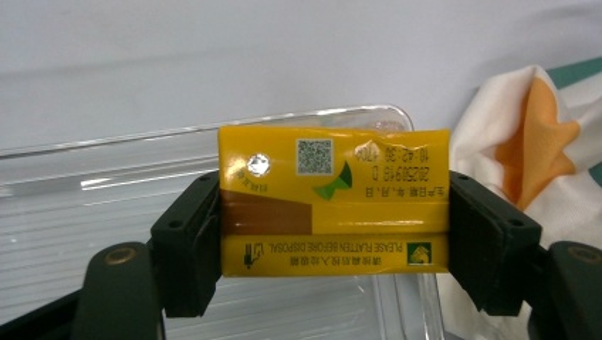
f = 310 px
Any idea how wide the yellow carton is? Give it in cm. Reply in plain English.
4.0 centimeters

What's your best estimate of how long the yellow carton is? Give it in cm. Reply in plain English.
Maybe 6.1 centimeters.

